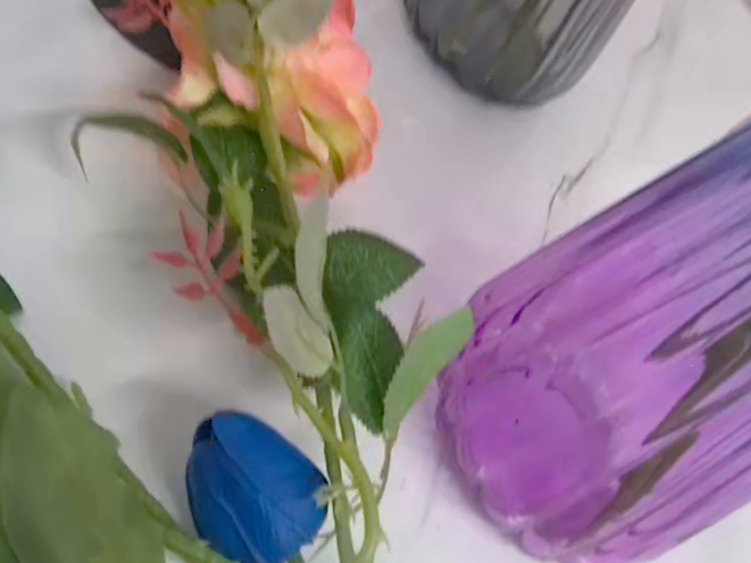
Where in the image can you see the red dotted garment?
Not in this picture
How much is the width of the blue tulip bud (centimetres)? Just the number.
4.1
